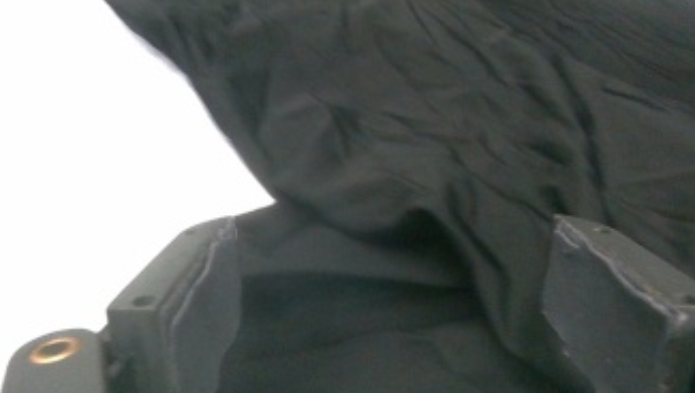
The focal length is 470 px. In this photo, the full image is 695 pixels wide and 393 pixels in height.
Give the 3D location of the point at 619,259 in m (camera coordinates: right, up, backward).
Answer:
(0.047, -0.011, -0.079)

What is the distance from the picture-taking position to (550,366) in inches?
5.86

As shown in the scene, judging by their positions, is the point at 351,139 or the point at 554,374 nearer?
the point at 554,374

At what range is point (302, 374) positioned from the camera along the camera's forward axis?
0.139 m

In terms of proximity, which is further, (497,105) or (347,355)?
(497,105)

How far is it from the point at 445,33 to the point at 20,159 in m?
0.195

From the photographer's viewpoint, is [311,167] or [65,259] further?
[311,167]

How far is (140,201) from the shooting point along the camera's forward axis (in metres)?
0.164

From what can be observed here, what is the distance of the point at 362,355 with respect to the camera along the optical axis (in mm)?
146

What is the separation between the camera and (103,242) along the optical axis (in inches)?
6.03

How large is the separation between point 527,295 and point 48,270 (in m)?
0.160

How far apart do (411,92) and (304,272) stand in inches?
4.17

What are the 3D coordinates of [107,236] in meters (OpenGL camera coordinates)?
(-0.080, -0.013, -0.155)

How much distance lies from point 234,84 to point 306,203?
6.8cm

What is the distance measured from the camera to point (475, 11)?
253 mm

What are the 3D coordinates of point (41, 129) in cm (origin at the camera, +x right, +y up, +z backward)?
(-11.6, 2.5, -17.5)

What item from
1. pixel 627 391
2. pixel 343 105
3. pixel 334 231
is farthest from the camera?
pixel 343 105

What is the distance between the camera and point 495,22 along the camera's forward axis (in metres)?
0.252

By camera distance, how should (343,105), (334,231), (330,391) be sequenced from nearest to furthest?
(330,391) < (334,231) < (343,105)

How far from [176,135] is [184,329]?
129mm

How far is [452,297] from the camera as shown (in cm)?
16.4

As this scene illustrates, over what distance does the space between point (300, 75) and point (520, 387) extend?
151 millimetres

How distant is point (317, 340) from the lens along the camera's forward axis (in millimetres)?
149
